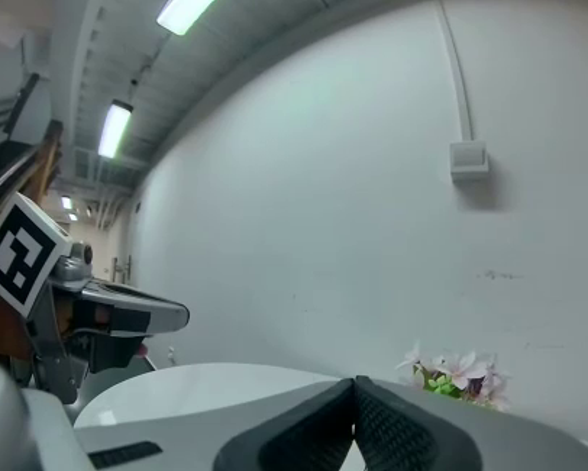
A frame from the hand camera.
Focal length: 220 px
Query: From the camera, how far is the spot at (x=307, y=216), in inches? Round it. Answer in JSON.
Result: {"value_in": 28}
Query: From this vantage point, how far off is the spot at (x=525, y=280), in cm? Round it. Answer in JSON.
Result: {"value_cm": 28}
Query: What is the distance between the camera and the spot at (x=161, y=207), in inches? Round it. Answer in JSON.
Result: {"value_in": 76}
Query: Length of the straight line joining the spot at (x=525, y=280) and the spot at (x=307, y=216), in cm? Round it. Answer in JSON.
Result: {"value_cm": 61}
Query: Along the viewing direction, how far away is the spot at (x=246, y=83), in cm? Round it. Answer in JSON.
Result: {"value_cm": 127}
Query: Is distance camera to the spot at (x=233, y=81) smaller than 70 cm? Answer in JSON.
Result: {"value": false}
